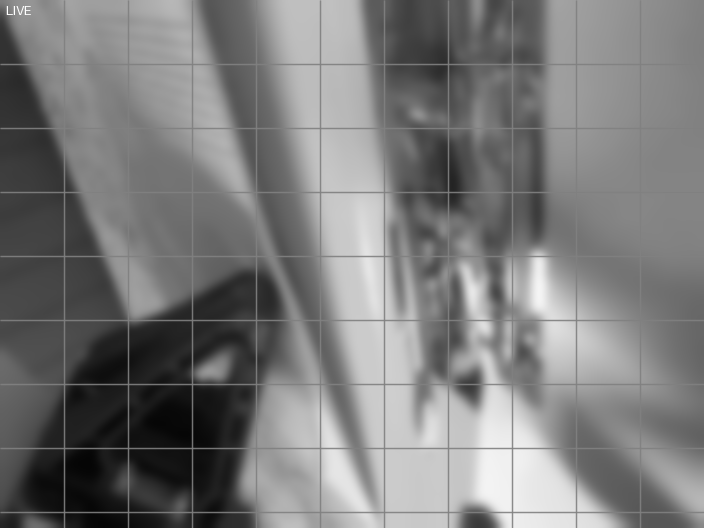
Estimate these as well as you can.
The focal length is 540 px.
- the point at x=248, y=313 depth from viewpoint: 187 millimeters
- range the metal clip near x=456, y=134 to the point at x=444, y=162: 6 millimeters
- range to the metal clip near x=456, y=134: 86 millimeters
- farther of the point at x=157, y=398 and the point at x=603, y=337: the point at x=157, y=398
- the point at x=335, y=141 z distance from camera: 116 millimeters
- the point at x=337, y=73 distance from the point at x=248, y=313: 103 millimeters
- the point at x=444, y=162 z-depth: 90 millimeters
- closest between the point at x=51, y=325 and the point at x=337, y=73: the point at x=337, y=73
